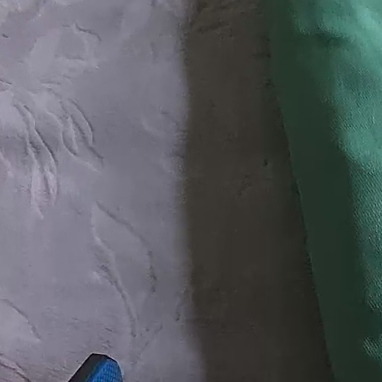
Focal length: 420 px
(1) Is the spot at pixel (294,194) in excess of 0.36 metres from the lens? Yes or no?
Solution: No
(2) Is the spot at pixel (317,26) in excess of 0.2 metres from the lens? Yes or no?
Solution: No
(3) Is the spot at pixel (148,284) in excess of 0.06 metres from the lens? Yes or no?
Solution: Yes
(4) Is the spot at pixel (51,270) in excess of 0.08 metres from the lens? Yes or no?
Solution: Yes
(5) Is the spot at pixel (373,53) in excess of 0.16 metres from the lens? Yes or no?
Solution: No
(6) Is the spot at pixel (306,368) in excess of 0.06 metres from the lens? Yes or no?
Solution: Yes
